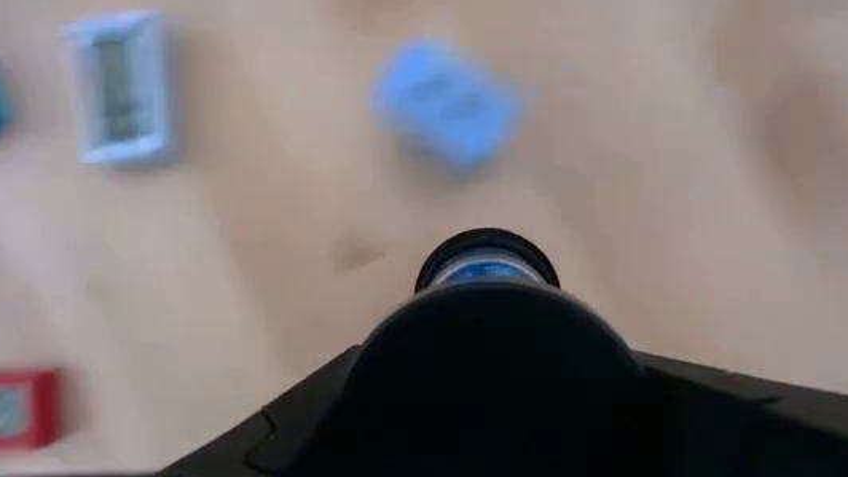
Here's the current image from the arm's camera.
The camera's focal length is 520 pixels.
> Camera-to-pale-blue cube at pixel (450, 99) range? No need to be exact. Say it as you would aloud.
Twenty-four centimetres
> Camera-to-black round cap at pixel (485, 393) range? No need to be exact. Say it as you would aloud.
Eight centimetres
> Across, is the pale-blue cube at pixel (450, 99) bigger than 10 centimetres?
No
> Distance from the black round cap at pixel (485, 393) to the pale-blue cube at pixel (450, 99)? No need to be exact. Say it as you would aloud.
Nineteen centimetres
